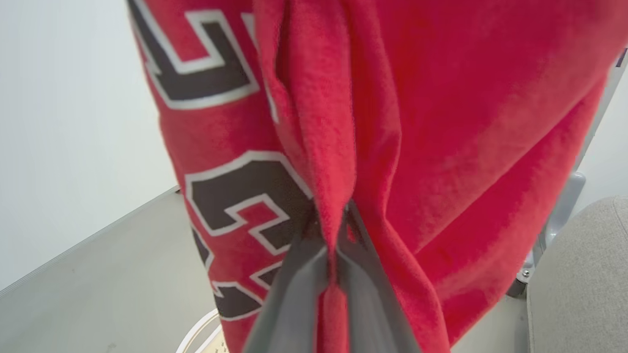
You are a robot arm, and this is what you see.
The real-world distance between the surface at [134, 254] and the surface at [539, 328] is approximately 88.8 centimetres.
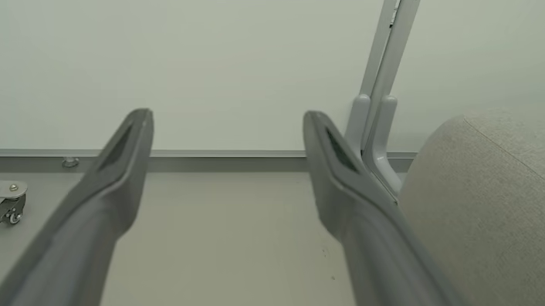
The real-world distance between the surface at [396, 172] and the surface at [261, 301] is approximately 48.9 centimetres.
